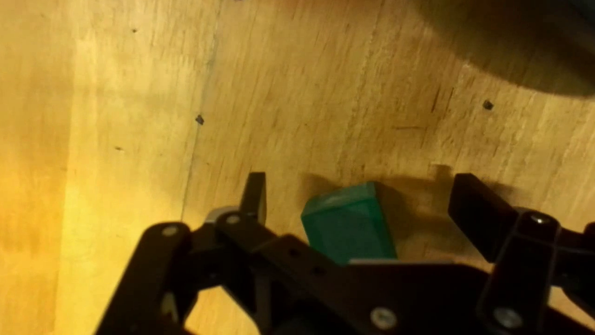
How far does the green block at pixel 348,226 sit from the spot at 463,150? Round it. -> Around 0.07 m.
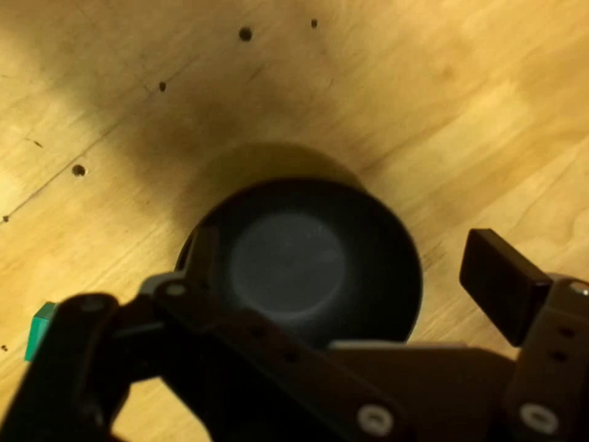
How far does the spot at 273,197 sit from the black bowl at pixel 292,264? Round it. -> Around 0.06 m.
